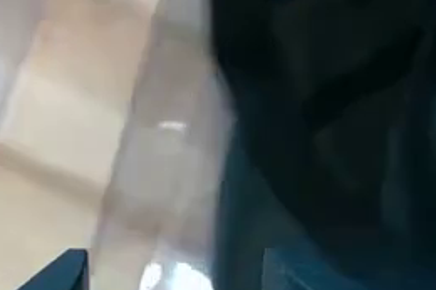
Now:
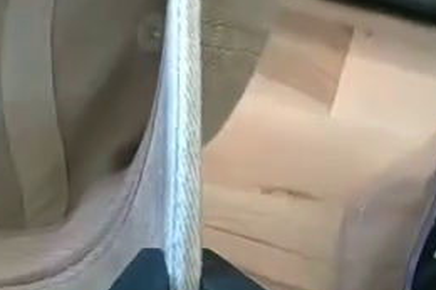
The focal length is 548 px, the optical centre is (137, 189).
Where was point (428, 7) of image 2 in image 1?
out of view
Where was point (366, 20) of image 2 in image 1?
out of view
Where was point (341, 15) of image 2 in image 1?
out of view
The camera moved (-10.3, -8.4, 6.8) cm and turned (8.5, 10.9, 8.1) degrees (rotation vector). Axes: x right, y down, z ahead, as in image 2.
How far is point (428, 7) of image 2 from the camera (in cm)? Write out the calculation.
Same point in image 1: out of view, so can't triangulate
Depth ≈ 24.2 cm
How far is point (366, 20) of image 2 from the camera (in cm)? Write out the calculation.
Same point in image 1: out of view, so can't triangulate
Depth ≈ 24.4 cm
